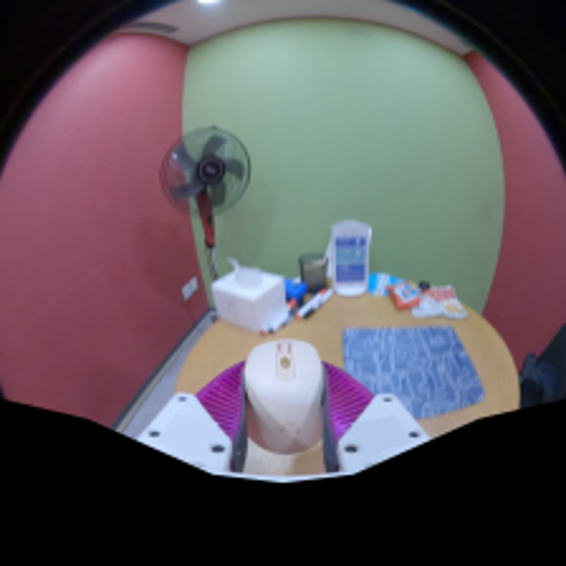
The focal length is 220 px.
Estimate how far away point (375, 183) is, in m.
1.140
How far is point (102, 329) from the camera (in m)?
0.824
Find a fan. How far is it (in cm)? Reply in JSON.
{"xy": [208, 165], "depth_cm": 82.0}
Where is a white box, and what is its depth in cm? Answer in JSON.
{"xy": [258, 307], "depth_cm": 47.8}
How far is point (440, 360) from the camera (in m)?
0.352
